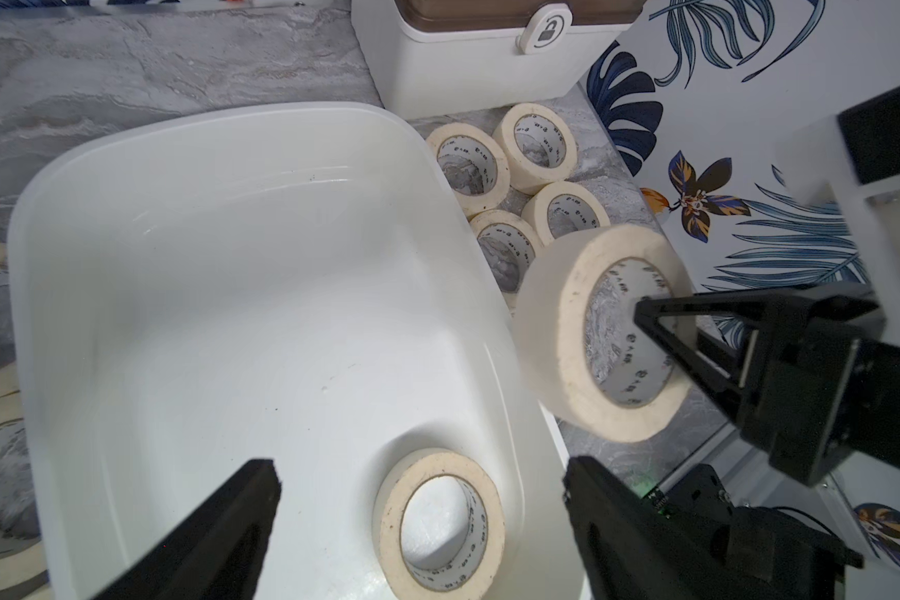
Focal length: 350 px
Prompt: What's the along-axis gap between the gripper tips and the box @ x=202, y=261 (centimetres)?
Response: 24.6 centimetres

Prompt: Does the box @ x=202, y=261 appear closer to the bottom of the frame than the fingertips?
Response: No

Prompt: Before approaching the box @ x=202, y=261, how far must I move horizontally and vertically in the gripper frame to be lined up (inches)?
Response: Left 8.3 inches; down 1.8 inches

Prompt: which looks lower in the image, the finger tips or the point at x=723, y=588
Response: The point at x=723, y=588

